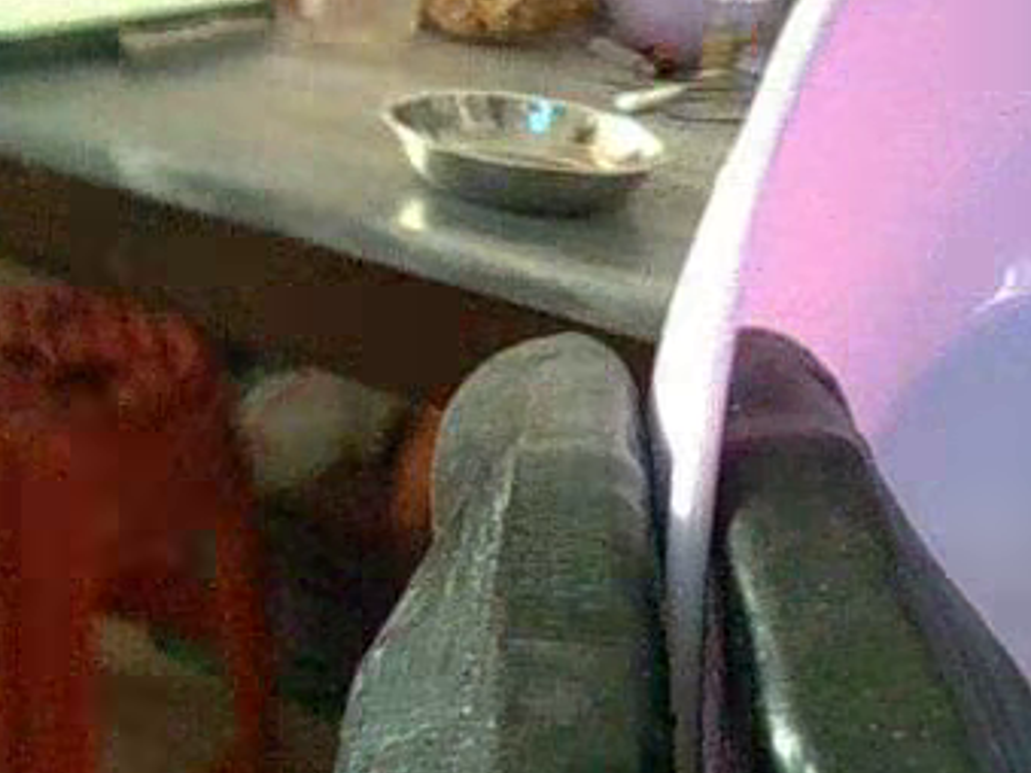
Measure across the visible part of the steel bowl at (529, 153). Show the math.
Physical span: about 12.5 cm
Edge pixels: (397, 135), (649, 171)
Span in pixels = sqrt((649 - 397)^2 + (171 - 135)^2) = 255 px
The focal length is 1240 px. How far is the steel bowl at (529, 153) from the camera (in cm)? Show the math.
Distance = focal length * physical span / span in pixels = 1240 * 12.5 / 255 = 60.8 cm
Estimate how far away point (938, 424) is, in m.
0.139
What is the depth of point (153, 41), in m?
0.801
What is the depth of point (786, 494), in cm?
7.0
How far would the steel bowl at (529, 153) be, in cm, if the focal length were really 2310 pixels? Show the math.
Distance = focal length * physical span / span in pixels = 2310 * 12.5 / 255 = 113.2 cm
